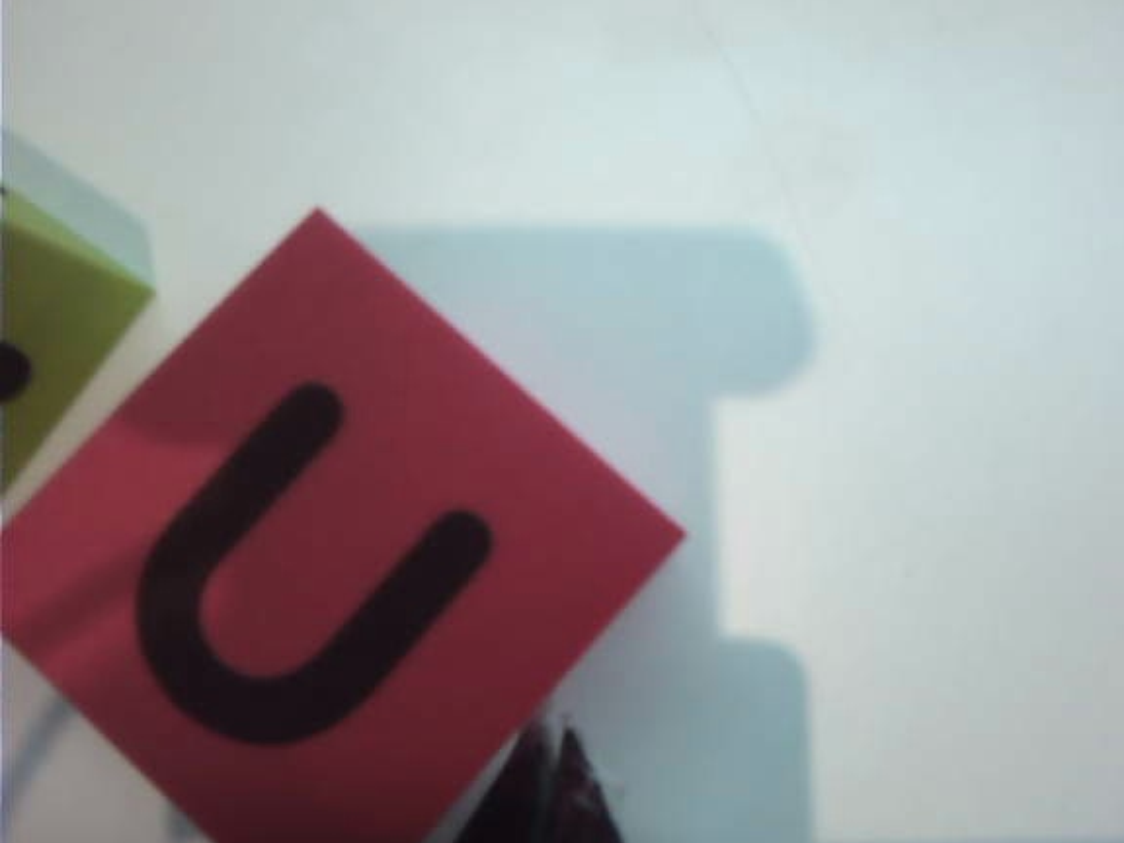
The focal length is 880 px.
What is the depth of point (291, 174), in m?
0.136
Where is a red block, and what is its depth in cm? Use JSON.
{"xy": [322, 562], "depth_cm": 9.3}
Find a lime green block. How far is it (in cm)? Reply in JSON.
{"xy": [71, 299], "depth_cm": 12.1}
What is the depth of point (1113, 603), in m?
0.134
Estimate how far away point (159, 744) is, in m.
0.092
